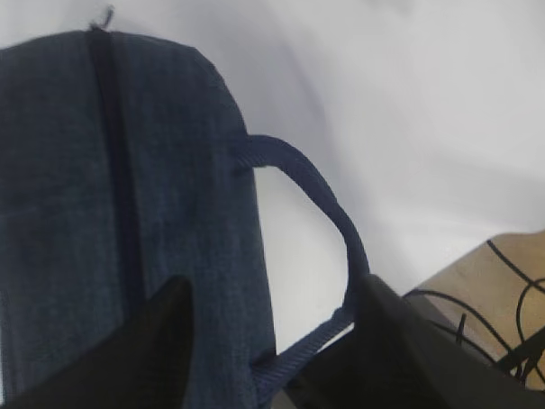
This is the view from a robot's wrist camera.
- camera depth of point x=298, y=308: 399 mm
- point x=444, y=4 range from camera: 426 mm
- depth at point x=272, y=9: 382 mm
